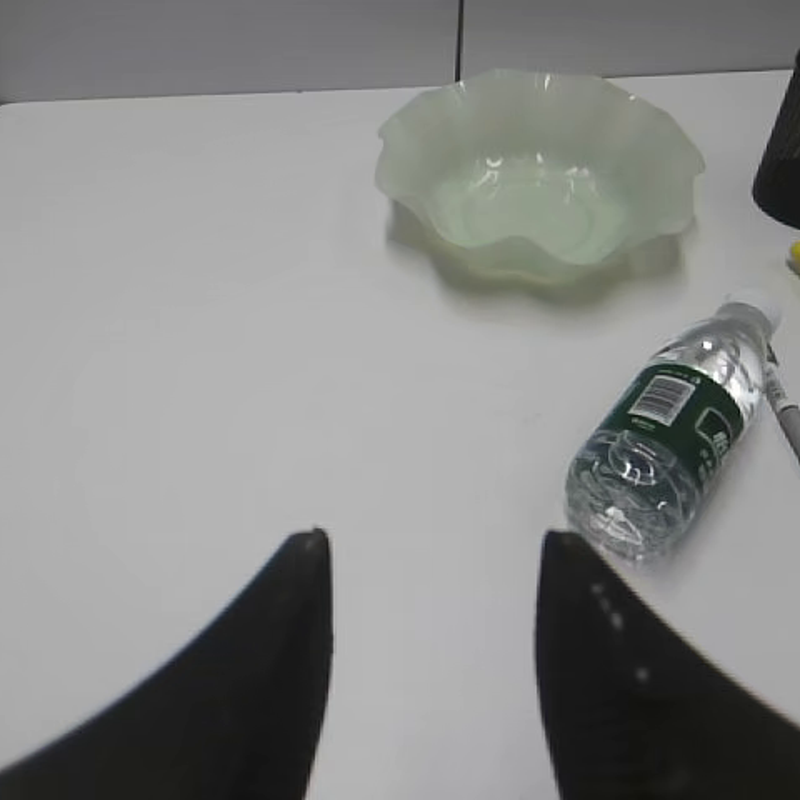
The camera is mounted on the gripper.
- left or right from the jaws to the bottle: Right
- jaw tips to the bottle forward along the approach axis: 8.8 inches
